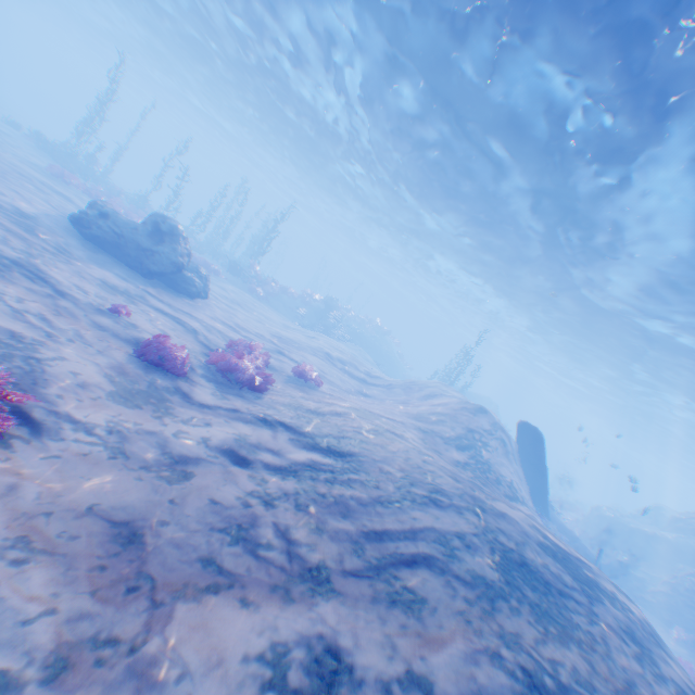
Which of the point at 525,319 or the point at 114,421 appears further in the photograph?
the point at 525,319

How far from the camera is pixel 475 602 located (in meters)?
3.94

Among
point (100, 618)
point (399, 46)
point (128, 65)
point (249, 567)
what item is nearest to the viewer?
point (100, 618)

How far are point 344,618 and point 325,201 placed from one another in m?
44.4

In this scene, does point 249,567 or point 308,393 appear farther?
point 308,393

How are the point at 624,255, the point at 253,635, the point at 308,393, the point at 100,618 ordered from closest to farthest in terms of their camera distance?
the point at 100,618, the point at 253,635, the point at 308,393, the point at 624,255

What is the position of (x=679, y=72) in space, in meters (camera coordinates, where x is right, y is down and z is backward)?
(8.13, -6.75, -8.52)

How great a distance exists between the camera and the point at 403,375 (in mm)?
41156

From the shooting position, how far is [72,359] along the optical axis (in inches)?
223

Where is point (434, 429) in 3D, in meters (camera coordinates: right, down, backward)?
(2.75, 2.58, -10.93)

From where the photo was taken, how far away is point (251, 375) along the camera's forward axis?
904 centimetres

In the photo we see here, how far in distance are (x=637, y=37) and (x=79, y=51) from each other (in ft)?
271

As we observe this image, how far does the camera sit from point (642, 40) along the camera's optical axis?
8.42m

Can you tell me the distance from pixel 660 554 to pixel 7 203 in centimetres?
3633

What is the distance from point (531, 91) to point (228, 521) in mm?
14935

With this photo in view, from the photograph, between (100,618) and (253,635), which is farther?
(253,635)

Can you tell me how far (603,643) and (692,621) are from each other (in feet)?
66.4

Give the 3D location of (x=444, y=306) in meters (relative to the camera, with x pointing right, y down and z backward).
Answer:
(15.16, -6.35, -54.19)

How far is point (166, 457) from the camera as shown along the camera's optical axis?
4.76 meters

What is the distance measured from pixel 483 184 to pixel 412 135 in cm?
453

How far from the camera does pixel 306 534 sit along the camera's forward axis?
424cm

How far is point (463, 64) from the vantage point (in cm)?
1229

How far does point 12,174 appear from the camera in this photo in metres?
13.8
